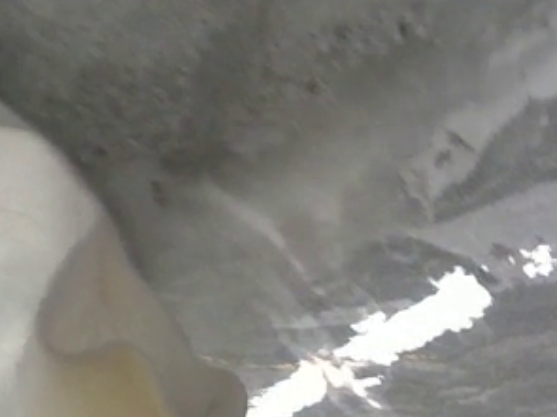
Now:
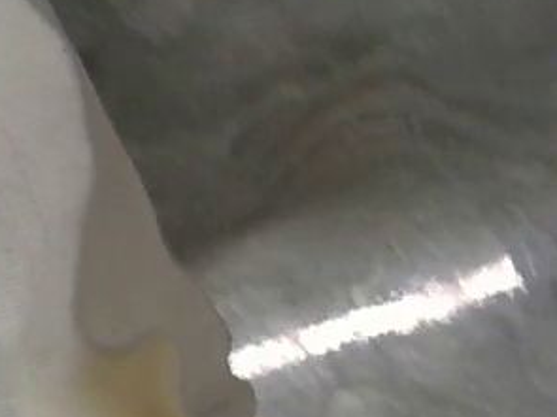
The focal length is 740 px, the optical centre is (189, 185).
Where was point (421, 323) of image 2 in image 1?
out of view
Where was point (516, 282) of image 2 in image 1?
out of view
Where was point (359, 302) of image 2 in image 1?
out of view
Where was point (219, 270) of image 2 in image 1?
out of view
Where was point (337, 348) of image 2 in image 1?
out of view
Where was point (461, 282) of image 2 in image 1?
out of view
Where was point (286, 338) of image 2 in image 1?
out of view
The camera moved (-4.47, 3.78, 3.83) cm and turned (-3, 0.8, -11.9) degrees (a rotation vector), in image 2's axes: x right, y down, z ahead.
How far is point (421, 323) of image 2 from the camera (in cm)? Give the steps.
Match in image 1: out of view, so can't triangulate
Estimated depth ≈ 12.2 cm
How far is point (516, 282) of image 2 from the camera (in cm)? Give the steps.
Match in image 1: out of view, so can't triangulate
Estimated depth ≈ 11.5 cm
